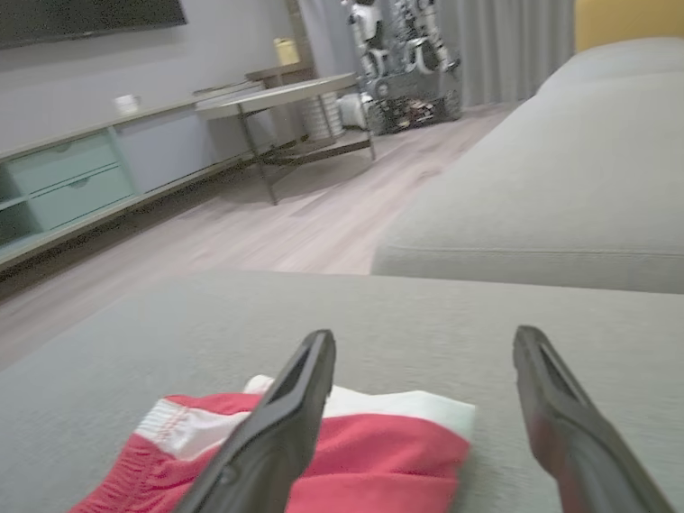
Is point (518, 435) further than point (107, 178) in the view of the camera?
No

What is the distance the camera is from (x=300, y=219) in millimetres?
1929

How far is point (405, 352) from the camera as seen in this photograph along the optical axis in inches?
11.47

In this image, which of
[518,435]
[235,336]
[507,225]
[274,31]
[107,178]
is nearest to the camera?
[518,435]

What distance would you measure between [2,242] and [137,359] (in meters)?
2.05

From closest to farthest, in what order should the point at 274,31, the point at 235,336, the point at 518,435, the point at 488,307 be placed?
the point at 518,435, the point at 488,307, the point at 235,336, the point at 274,31

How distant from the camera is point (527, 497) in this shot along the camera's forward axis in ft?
0.55

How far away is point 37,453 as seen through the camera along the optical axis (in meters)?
0.31

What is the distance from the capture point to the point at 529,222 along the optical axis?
502mm

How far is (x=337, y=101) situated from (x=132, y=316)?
132.08 inches

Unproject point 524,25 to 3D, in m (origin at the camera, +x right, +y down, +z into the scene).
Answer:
(1.307, -1.655, 3.172)

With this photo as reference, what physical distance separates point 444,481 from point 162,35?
3.08m

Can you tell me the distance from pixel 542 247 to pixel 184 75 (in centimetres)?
285.0

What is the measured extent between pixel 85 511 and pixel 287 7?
3.69m

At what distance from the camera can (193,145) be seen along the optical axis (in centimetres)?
256.1

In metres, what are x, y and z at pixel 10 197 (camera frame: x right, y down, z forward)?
(-1.297, -0.222, 1.988)

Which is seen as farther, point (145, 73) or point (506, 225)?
point (145, 73)

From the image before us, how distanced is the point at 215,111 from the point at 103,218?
0.69 meters

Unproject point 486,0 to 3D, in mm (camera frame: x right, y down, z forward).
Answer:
(1039, -1840, 3248)

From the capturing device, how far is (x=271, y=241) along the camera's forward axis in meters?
1.76

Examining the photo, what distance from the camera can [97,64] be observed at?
2494 millimetres

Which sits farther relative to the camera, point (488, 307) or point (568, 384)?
point (488, 307)

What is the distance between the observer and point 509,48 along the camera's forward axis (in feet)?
10.78
